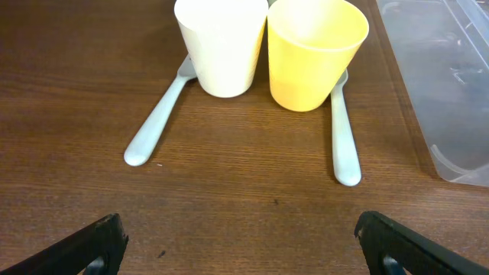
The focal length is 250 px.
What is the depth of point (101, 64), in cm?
28.5
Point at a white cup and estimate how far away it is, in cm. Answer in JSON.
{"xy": [230, 60], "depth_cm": 20.7}
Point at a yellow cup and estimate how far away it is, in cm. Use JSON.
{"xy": [318, 27], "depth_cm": 22.3}
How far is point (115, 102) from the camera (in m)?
0.25
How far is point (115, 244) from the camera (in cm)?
8.9
